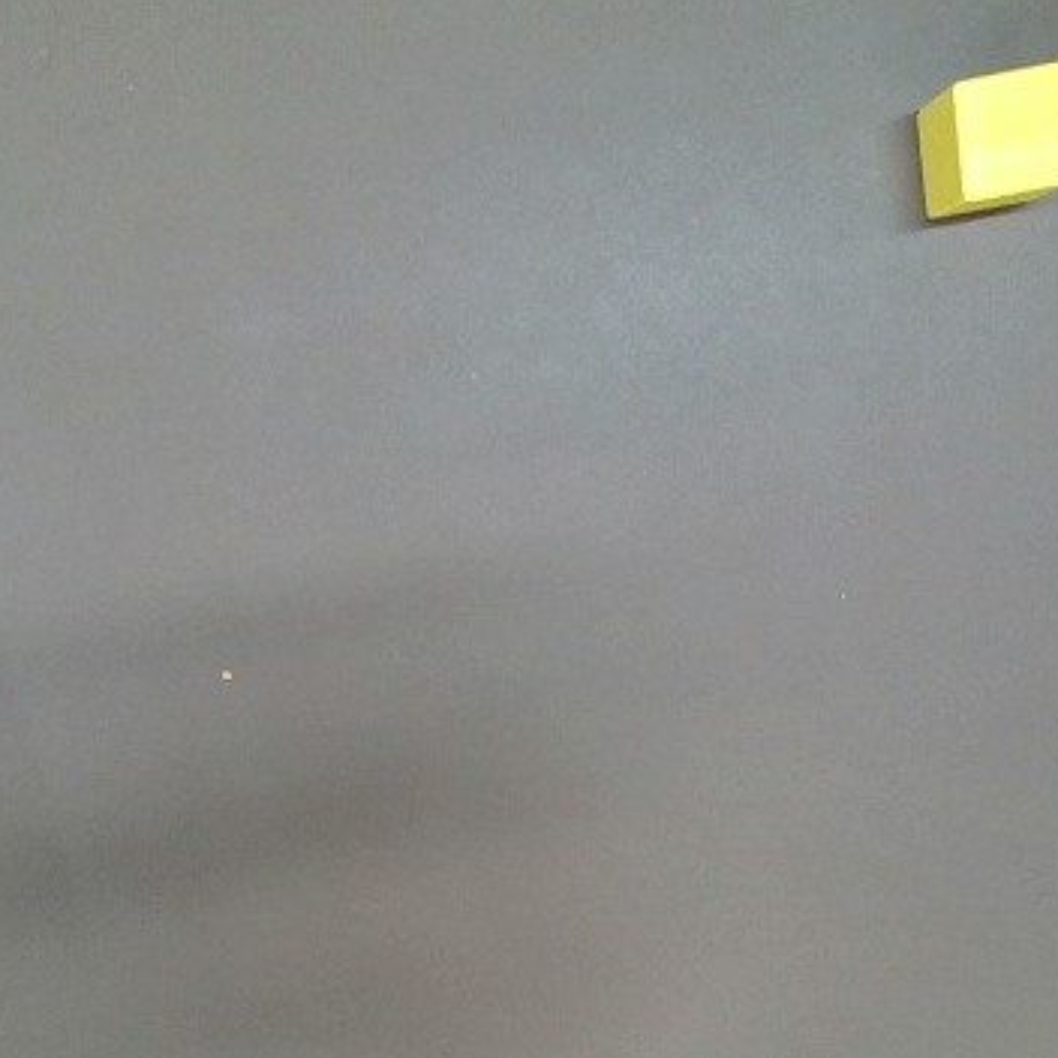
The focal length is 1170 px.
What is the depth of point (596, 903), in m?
0.608
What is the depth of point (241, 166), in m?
0.541
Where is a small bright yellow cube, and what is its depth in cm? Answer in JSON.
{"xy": [996, 136], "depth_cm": 49.1}
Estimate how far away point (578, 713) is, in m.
0.589
